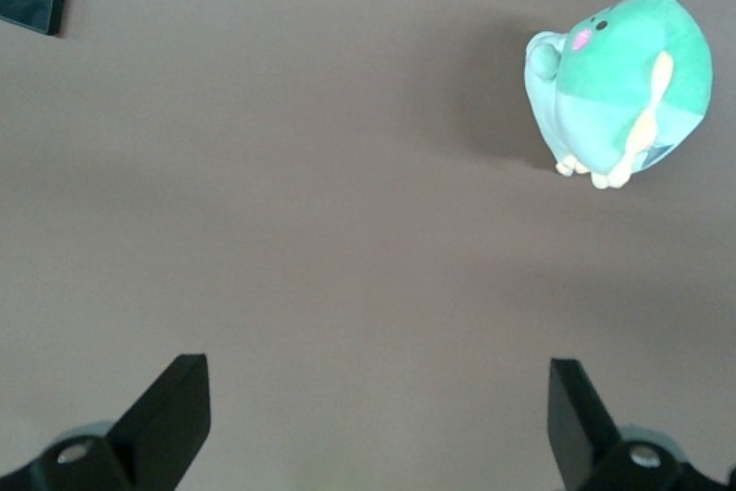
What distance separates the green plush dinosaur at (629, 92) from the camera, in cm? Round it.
Somewhere near 38 cm.
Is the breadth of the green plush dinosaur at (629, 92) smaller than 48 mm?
no
